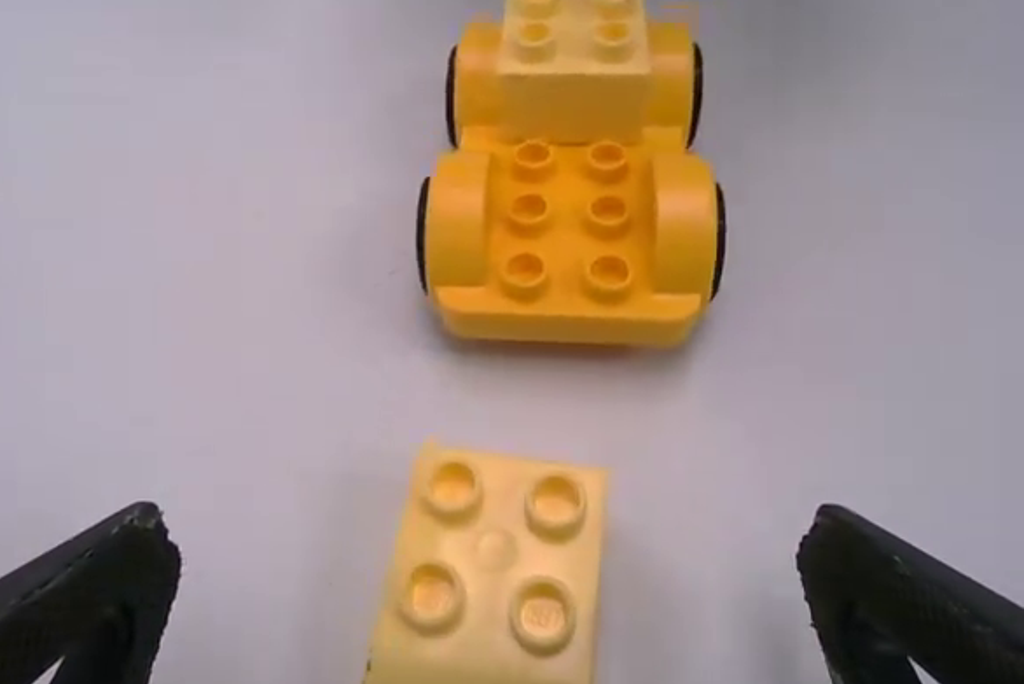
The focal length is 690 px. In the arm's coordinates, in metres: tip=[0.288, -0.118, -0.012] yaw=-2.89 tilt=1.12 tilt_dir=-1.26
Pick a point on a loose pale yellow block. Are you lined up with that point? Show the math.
Loose pale yellow block: pixel (491, 586)
Spot straight below the gripper: (493, 567)
Error right in the image: about 0.000 m
Error up in the image: about -0.003 m
Image right, in the arm's axes = (cos(yaw), sin(yaw)) = (cos(-2.89), sin(-2.89)) = (-0.969, -0.249)
Image up, in the arm's axes = (-sin(yaw), cos(yaw)) = (0.249, -0.969)
Move = error right * image right + error up * image up = 0.000 * (-0.969, -0.249) + (-0.003) * (0.249, -0.969) = (-0.001, 0.003) m
Goal = tip + move = (0.288, -0.118) + (-0.001, 0.003) = (0.287, -0.115) m
Distance to move = sqrt((-0.001)^2 + 0.003^2) = 0.003 m
Lined up (within 0.02 m)? 0.003 < 0.02, so yes
